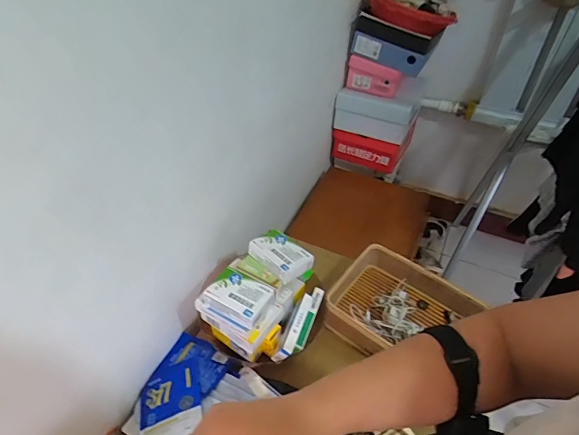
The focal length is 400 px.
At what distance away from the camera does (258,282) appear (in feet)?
2.336

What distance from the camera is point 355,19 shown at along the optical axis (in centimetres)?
116.6

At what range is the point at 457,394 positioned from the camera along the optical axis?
0.340 meters

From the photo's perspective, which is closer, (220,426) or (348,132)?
(220,426)

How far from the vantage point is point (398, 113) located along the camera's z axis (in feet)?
4.043

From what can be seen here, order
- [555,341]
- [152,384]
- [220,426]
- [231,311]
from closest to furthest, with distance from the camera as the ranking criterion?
[220,426] → [555,341] → [231,311] → [152,384]

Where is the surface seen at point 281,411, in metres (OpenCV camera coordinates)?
(-0.006, 0.140, 0.290)

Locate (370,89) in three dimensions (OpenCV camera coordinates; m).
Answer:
(0.259, -0.409, 1.291)

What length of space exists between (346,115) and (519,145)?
0.500 meters

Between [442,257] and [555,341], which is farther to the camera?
[442,257]

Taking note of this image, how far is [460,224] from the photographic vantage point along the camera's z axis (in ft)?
5.735

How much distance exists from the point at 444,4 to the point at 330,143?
53.9cm

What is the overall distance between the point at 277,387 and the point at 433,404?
0.452 m

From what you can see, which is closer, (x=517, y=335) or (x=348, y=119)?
(x=517, y=335)

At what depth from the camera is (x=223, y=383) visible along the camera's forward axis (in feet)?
2.396

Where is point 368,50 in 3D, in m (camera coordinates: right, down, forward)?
(0.236, -0.498, 1.203)

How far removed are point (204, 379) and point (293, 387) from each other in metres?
0.166

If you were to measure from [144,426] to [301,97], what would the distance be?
0.952 meters

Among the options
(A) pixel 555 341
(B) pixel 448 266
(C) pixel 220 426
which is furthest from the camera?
(B) pixel 448 266

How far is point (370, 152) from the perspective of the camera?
4.376ft

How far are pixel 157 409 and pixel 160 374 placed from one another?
75mm

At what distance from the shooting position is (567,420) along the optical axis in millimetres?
229

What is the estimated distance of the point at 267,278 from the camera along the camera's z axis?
0.730m
